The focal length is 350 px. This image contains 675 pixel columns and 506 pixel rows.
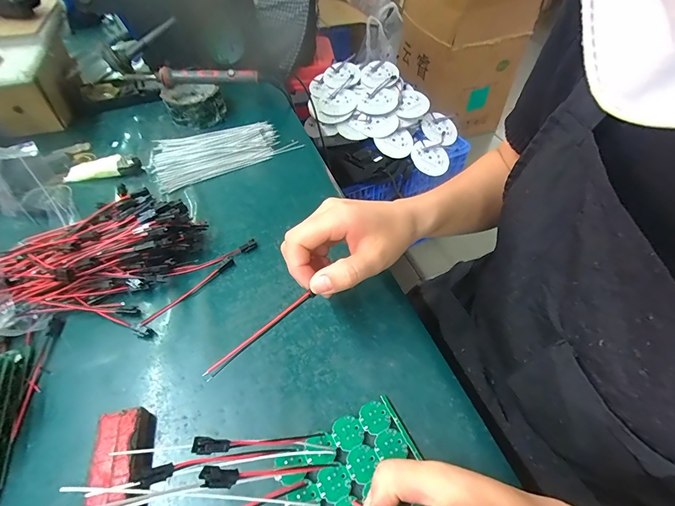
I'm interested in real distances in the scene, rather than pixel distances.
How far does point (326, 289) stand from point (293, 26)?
1.141 m

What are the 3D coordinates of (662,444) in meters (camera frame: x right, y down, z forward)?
(0.194, 0.115, 0.210)

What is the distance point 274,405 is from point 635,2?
0.286 m

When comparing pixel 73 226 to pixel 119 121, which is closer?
pixel 73 226

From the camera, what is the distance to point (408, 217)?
0.289 metres

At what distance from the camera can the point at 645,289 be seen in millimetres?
178

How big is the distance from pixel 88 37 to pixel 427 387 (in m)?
0.900

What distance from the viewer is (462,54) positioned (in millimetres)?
1412

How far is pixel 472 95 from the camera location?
1.548 metres

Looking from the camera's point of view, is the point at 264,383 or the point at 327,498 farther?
the point at 264,383

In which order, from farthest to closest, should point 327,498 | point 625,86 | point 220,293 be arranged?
point 220,293
point 327,498
point 625,86

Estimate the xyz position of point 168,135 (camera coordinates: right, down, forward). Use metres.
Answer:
(-0.241, -0.168, 0.501)

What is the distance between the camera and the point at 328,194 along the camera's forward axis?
420 millimetres

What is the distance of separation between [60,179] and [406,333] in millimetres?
462

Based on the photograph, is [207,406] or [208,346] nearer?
[207,406]

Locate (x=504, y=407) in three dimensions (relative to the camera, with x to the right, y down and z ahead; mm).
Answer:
(167, 154, 350)

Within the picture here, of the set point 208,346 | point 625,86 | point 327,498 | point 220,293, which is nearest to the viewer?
point 625,86

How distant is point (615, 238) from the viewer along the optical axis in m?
0.190

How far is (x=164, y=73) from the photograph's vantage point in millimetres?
496

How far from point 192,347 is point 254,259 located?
104 millimetres

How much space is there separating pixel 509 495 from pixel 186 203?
40.6 cm

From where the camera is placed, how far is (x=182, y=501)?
9.31 inches

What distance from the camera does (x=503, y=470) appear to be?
9.44 inches
